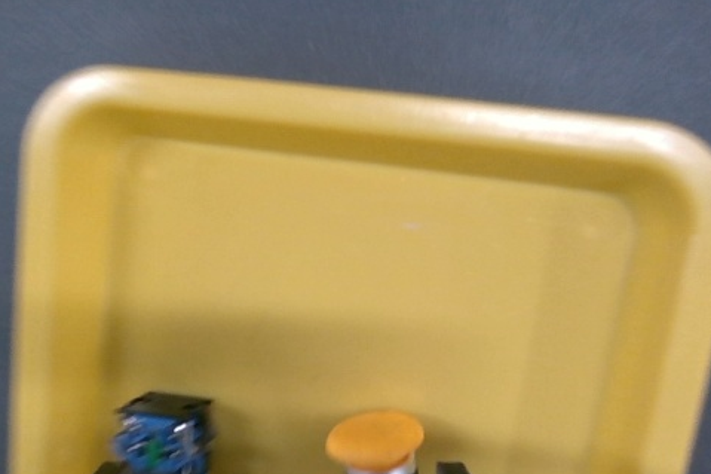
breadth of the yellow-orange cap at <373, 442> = 37 millimetres.
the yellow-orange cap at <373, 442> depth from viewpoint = 226 millimetres.
